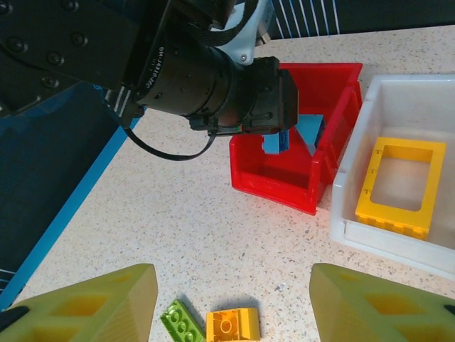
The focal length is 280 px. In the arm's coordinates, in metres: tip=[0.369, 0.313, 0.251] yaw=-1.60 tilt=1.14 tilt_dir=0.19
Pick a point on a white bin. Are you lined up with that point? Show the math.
White bin: pixel (405, 106)
Going straight down, the gripper lands at: (340, 339)
Offset right in the image ~ 0.128 m
Offset up in the image ~ 0.215 m
Image right, in the arm's axes = (cos(yaw), sin(yaw)) = (cos(-1.60), sin(-1.60)) = (-0.029, -1.000)
Image up, in the arm's axes = (-sin(yaw), cos(yaw)) = (1.000, -0.029)
Move = offset right * image right + offset up * image up = 0.128 * (-0.029, -1.000) + 0.215 * (1.000, -0.029) = (0.211, -0.134) m
Goal = tip + move = (0.369, 0.313) + (0.211, -0.134) = (0.580, 0.179) m
Length of the move = sqrt(0.211**2 + (-0.134)**2) = 0.250 m
Lined up (within 0.02 m)? 0.250 >= 0.02, so no
